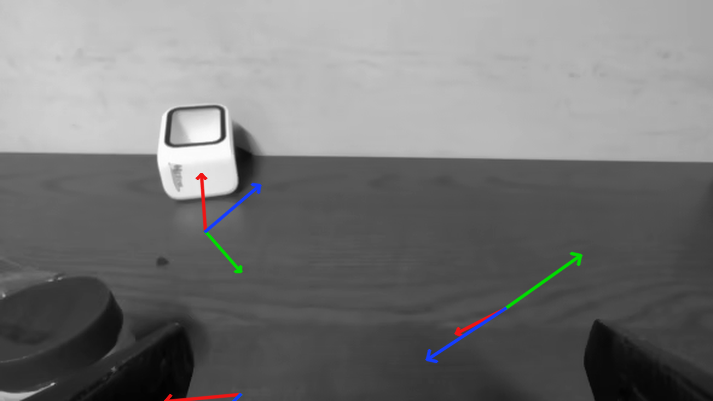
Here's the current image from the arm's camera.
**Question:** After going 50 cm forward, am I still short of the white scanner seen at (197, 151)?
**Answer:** no

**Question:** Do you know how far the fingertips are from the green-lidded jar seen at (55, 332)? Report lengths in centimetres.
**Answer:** 20.1 cm

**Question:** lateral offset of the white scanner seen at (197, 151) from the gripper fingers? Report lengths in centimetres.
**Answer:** left: 22.5 cm

